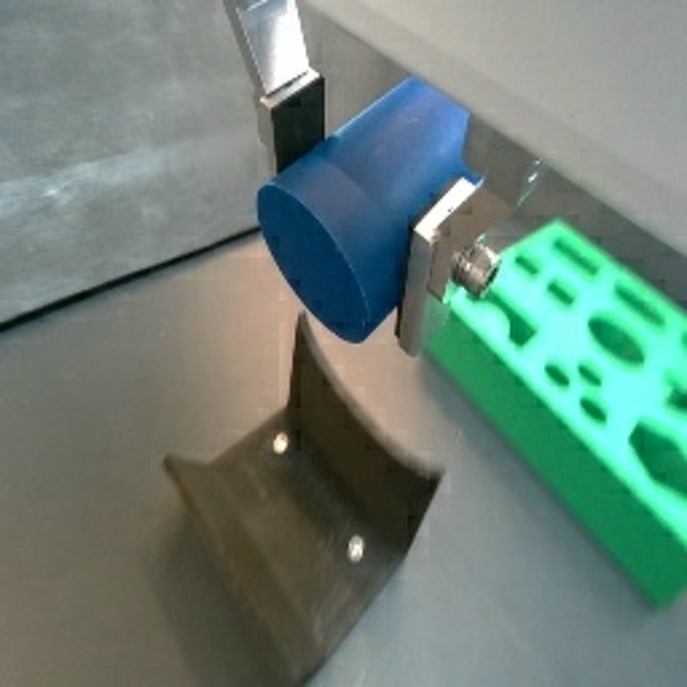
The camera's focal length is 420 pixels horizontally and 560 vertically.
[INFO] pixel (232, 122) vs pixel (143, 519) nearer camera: pixel (143, 519)
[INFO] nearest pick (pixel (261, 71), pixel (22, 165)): pixel (261, 71)
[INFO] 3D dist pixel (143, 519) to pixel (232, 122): 31.9 cm
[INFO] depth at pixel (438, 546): 28.7 cm
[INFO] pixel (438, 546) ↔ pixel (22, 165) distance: 38.7 cm
